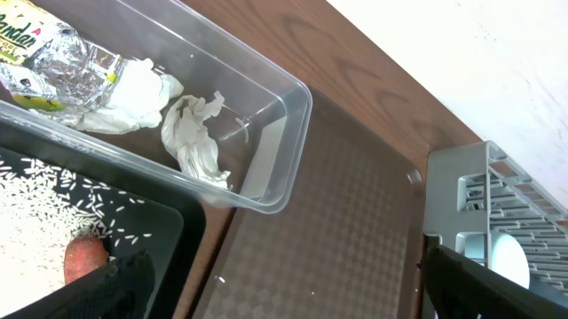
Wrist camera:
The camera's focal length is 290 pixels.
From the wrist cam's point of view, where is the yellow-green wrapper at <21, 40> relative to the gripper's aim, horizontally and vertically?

Left by 21.4 cm and up by 5.8 cm

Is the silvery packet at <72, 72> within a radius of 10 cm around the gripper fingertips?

No

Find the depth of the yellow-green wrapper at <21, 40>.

About 23.2 cm

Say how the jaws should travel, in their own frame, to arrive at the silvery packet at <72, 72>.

Left by 17.3 cm, up by 3.5 cm and forward by 16.7 cm

